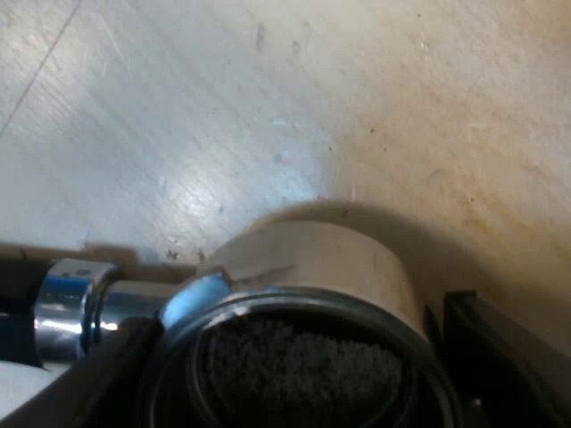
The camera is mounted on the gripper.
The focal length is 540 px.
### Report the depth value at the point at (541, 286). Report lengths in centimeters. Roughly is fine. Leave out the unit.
13

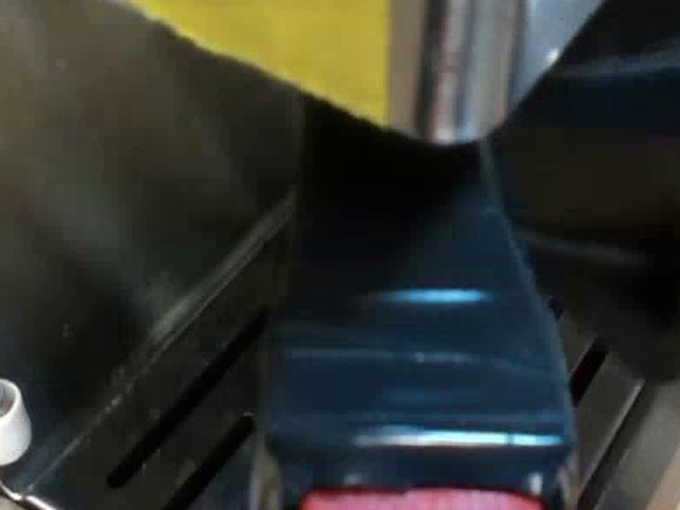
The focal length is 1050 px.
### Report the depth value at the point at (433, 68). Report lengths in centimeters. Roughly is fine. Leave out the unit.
6

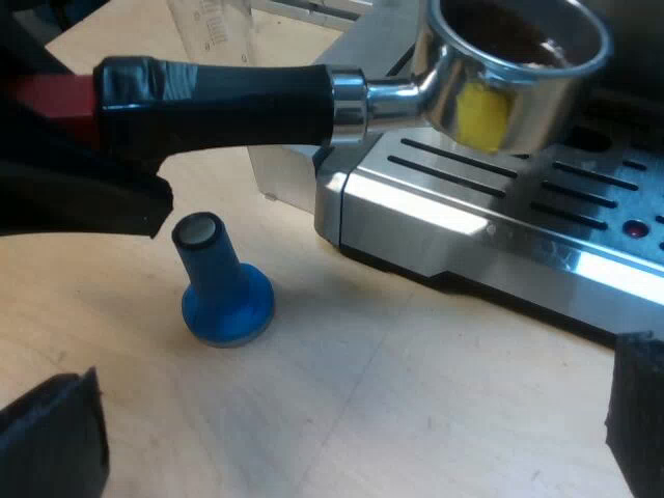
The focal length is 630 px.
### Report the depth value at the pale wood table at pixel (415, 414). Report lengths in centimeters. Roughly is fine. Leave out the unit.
31

